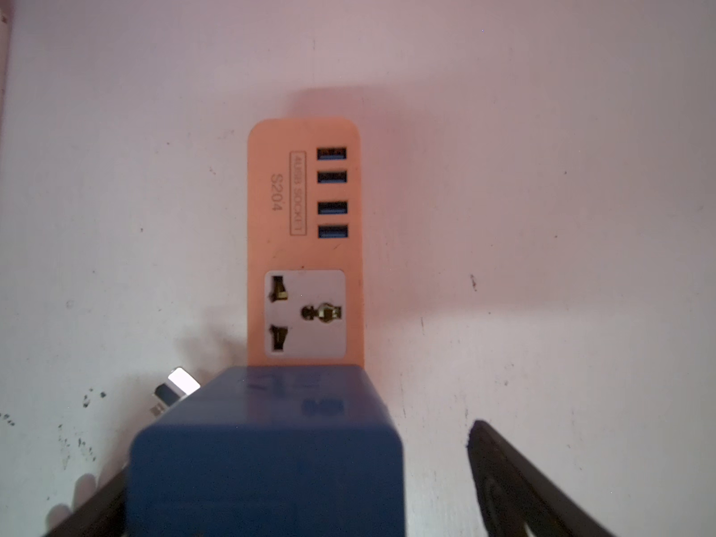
(1) Which sits further from the lens, the point at [328, 27] or the peach power strip near [304, 209]? Format: JSON
Solution: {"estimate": "point at [328, 27]"}
(2) Could you figure out which of the point at [298, 196] and the point at [245, 361] is farther away? Format: JSON
Solution: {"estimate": "point at [245, 361]"}
(3) Looking at this photo, what's the depth of the point at [205, 291], in millimeters? Format: JSON
Solution: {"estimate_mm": 149}
(4) Depth to the point at [93, 196], please. Measure in millimeters. Format: JSON
Solution: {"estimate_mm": 147}
(5) I want to know how far the point at [596, 291] is from the camera. Measure in millimeters. Format: JSON
Solution: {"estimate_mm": 166}
(6) how far apart the point at [298, 196] and the peach power strip near [304, 209]
Measure in millimeters. Format: JSON
Solution: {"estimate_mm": 5}
(7) Report the point-to-point distance between the point at [93, 196] and the point at [33, 513]. Measure in millimeters. Format: JSON
Solution: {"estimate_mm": 153}
(8) Checking: how far is the point at [33, 513] from my camera right now, in millimeters? Format: JSON
Solution: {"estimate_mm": 135}
